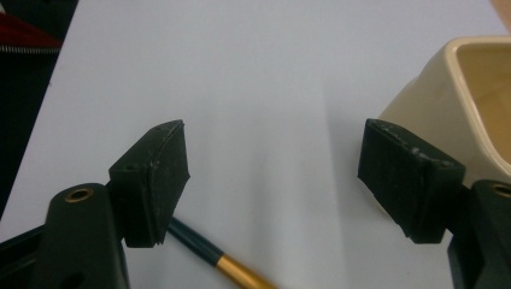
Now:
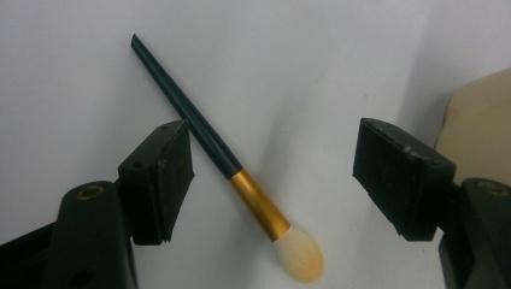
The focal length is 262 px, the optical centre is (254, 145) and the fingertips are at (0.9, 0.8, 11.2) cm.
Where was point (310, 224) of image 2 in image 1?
[298, 283]
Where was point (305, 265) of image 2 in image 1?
out of view
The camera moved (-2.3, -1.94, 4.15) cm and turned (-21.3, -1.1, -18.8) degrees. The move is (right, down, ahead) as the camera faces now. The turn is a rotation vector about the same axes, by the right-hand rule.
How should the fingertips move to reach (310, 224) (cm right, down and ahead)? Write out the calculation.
Same point in image 1: (298, 283)
Lens distortion: small
With the camera's turn undone = (298, 283) rotated by (21.3, 1.1, 18.8) degrees = (271, 183)
Disparity in y = 183 - 224 = -41 px
Pixels from centre = 183 - 145 = 38 px
Depth = (focal length * move down - pixels from centre * move ahead) / disparity = (262 * (-1.94) - 38 * 4.15) / (-41) = (-508.28 - 157.7) / (-41) = -665.98 / (-41) = 16.2 cm
Right of the camera = (x - centre x) * depth / focal length = (310 - 254) * 16.2 / 262 = 3.5 cm
Down from the camera = (y - centre y) * depth / focal length = (224 - 145) * 16.2 / 262 = 4.9 cm
From the fingertips = (right, down, depth) - fingertips = (3.5, 4.9, 16.2) - (0.9, 0.8, 11.2) = (2.6, 4.1, 5.0) cm
Would the fingertips close on that exact spot? no
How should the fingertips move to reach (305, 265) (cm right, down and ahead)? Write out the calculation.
Same point in image 1: out of view, so can't triangulate
Depth by eye: about 15.2 cm
Right of the camera = (x - centre x) * depth / focal length = (305 - 254) * 15.2 / 262 = 3.0 cm
Down from the camera = (y - centre y) * depth / focal length = (265 - 145) * 15.2 / 262 = 7.0 cm
From the fingertips = (right, down, depth) - fingertips = (3.0, 7.0, 15.2) - (0.9, 0.8, 11.2) = (2.1, 6.2, 4.0) cm
Would the fingertips close on that exact spot? no
